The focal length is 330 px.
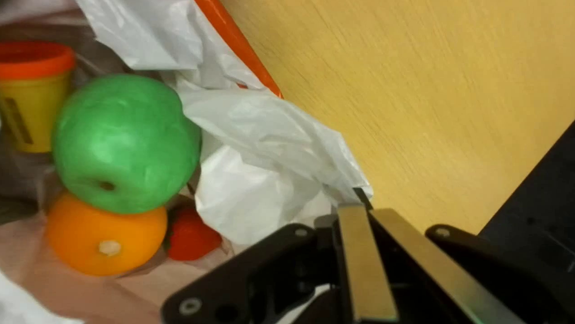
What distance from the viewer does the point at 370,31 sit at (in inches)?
11.97

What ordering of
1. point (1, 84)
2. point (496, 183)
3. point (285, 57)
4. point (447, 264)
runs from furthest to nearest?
point (496, 183)
point (285, 57)
point (1, 84)
point (447, 264)

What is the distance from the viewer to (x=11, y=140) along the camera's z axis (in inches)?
7.81

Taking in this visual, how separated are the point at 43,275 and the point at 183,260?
10.2 centimetres

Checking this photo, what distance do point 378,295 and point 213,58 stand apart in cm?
16.7

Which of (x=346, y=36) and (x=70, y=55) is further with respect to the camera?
(x=346, y=36)

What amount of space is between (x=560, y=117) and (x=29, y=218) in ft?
2.206

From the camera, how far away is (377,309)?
0.242ft

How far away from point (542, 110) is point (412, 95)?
0.267 meters

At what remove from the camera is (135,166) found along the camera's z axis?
18.0 centimetres

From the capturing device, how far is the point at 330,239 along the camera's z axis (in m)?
0.123

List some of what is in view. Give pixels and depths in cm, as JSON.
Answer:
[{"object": "orange lid", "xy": [33, 70], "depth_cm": 17.3}, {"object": "green apple", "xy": [127, 144], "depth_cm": 17.5}, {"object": "orange fruit", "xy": [106, 239], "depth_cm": 20.8}]

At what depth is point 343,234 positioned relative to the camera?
116 millimetres

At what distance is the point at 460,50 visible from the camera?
0.362 meters

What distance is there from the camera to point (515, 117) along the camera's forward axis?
0.459 meters

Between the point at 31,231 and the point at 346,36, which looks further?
the point at 346,36

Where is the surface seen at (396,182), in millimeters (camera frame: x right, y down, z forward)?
(132, 25, 403)

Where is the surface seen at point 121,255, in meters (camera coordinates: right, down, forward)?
(-0.108, 0.061, 0.217)
